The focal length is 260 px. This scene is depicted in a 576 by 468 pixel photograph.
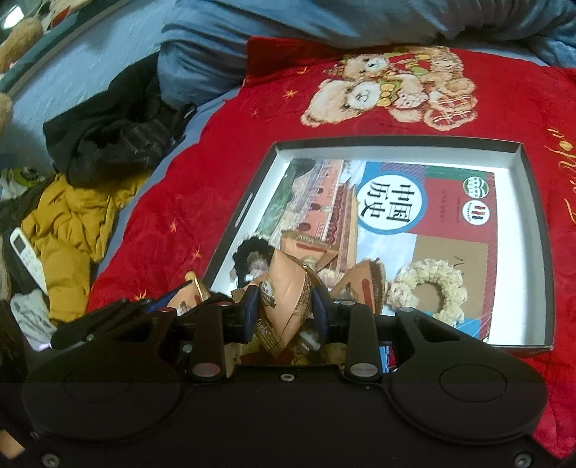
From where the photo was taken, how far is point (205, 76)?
586 millimetres

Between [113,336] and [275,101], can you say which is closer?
[113,336]

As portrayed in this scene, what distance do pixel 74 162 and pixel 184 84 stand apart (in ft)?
1.124

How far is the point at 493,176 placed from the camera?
8.89 inches

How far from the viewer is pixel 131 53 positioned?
678mm

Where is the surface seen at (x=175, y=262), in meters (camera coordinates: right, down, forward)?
(-0.152, 0.050, 0.343)

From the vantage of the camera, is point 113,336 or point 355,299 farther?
point 355,299

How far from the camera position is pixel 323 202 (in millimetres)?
303

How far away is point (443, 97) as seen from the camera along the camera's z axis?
12.87 inches

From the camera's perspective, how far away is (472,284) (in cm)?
18.5

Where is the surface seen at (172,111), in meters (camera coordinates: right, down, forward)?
(-0.324, -0.327, 0.664)

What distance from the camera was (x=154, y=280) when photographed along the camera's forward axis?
1.078ft

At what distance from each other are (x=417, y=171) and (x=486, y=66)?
1.118 feet

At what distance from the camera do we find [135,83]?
1.894 feet

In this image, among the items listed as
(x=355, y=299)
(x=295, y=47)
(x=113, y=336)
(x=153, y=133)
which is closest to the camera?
(x=113, y=336)

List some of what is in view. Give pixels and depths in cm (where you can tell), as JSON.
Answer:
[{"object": "yellow jacket", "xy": [68, 230], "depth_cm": 41.6}, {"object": "cream hair tie", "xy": [428, 288]}, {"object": "book", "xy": [414, 216], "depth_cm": 24.7}, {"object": "tan packet", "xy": [288, 295], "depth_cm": 12.9}, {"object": "box", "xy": [396, 138], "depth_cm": 27.7}, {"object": "black hair tie", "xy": [247, 252]}]

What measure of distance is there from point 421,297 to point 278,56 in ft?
1.801
